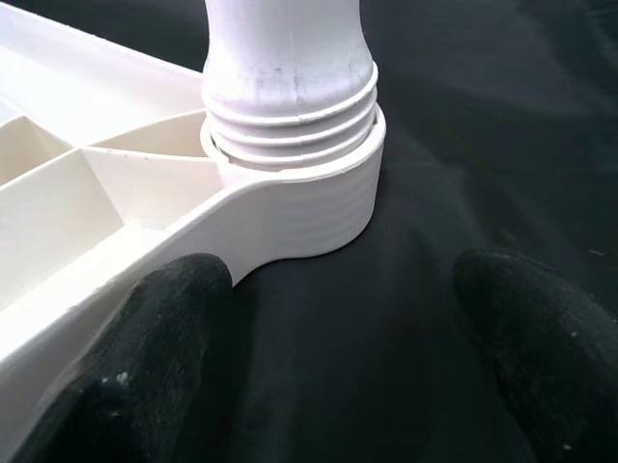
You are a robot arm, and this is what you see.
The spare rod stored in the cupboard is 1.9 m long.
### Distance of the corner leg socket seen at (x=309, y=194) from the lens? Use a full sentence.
In camera coordinates, the corner leg socket seen at (x=309, y=194) has a depth of 107 mm.

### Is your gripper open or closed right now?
My gripper is open, with a gap between its two dark fingers.

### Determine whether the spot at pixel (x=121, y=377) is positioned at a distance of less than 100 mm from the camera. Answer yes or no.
Yes

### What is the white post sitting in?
The white post is in the rounded corner of the white plastic piece.

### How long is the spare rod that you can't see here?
1.9 m long

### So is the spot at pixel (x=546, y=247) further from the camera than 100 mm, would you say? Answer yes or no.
Yes

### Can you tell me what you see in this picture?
Two dark gripper fingers are in front of a white plastic piece with ribbed compartments, whose rounded corner holds a white post, against a dark surface.

